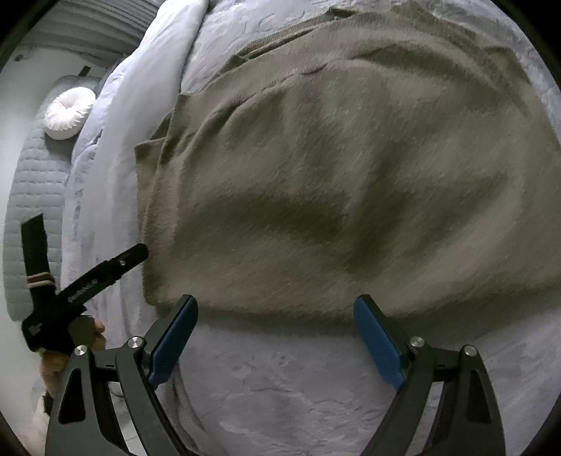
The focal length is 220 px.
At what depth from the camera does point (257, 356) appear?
151 mm

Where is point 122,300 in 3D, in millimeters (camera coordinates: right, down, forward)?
(-230, 95, 255)

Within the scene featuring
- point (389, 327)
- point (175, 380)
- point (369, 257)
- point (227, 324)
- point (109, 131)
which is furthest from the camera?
point (109, 131)

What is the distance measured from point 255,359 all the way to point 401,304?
0.383ft

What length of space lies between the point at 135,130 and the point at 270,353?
40.5 centimetres

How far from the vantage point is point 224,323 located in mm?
172

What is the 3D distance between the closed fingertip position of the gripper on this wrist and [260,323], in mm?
40

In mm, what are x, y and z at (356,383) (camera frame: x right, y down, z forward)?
(55, 98, 113)

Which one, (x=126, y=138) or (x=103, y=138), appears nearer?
(x=126, y=138)

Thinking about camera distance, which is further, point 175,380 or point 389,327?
point 175,380

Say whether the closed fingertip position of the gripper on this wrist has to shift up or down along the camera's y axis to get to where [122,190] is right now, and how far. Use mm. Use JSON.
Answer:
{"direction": "up", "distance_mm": 113}

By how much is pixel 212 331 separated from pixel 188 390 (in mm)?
109

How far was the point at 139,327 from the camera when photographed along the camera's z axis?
0.230 metres

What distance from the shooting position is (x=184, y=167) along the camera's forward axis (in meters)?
0.183

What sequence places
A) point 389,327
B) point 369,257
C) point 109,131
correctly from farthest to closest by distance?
1. point 109,131
2. point 369,257
3. point 389,327

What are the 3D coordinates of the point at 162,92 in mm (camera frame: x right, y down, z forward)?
(-204, -262, 281)

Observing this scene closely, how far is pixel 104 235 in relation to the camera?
0.317 meters

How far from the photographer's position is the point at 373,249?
120 millimetres

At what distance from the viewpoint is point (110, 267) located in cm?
15.0

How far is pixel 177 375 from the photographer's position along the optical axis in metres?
0.204

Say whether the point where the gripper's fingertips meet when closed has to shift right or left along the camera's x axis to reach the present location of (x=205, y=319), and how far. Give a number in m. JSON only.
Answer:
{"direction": "left", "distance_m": 0.066}

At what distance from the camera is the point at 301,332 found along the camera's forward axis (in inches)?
5.40

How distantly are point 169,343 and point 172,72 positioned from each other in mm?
434

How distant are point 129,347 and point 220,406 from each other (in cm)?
16.9

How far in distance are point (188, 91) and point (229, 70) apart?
0.099 m

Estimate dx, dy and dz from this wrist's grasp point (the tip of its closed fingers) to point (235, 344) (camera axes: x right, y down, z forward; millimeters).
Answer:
(-35, 54, 34)
